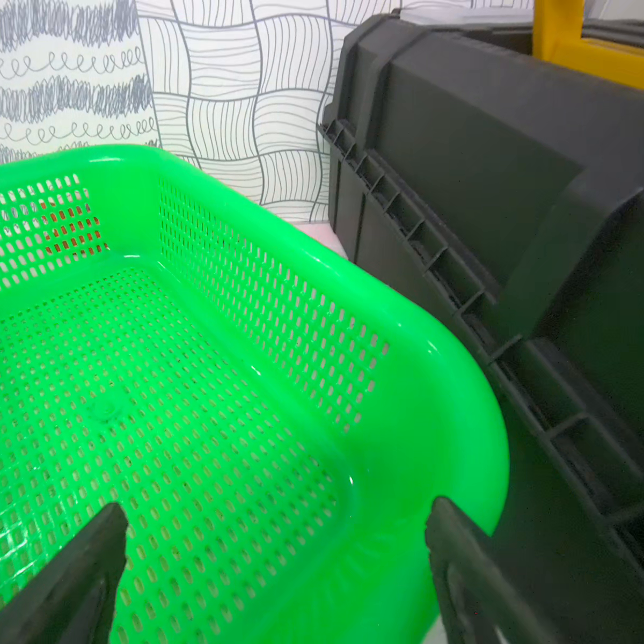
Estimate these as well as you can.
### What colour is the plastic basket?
The basket is bright green.

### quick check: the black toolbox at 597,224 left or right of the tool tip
right

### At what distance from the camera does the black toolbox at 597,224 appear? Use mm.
108

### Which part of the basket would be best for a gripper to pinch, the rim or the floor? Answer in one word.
Rim

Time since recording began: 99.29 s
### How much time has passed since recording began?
99.29 s have passed since recording began.

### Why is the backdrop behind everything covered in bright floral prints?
It isn't floral; it is white with dark line-drawn squiggles and wavy checks.

